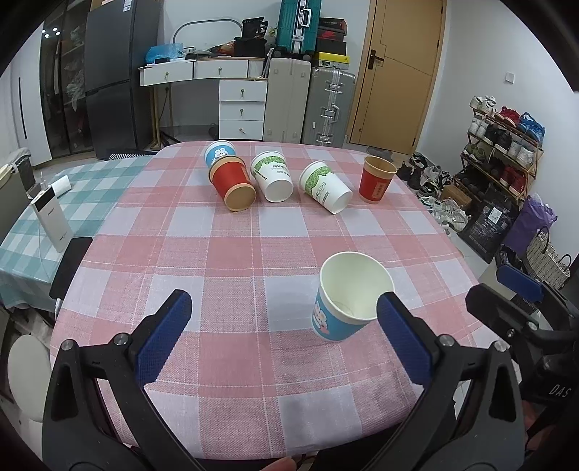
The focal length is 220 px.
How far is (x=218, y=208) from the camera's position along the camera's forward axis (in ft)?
1.240

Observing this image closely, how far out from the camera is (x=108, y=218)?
0.322 m

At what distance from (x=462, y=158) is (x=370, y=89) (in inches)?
45.39

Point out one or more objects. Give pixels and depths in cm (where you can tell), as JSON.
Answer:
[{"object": "rack", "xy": [501, 155]}, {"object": "blue paper cup", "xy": [341, 308]}, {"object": "red cup", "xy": [233, 184], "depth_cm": 34.8}, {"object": "white power bank", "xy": [51, 221]}, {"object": "pink checked cloth", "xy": [253, 247], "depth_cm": 32.0}]

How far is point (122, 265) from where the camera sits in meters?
0.257

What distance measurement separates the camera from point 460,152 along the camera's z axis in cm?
169.1

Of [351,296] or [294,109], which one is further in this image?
[294,109]

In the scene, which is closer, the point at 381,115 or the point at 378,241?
the point at 378,241

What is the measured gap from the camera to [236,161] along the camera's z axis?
1.248ft

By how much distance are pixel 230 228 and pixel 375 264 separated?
0.226 meters

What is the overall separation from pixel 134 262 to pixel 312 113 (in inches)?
64.05

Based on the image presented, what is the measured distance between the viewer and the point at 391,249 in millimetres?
350

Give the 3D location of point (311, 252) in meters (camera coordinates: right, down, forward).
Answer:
(0.041, 0.037, 0.325)

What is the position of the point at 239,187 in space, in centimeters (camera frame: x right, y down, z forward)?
(-7.0, -6.4, 34.2)

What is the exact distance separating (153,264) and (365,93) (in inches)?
94.27

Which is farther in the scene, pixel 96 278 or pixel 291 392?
pixel 96 278

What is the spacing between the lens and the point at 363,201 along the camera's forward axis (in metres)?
0.452

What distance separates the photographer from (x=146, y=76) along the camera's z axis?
3.708 ft
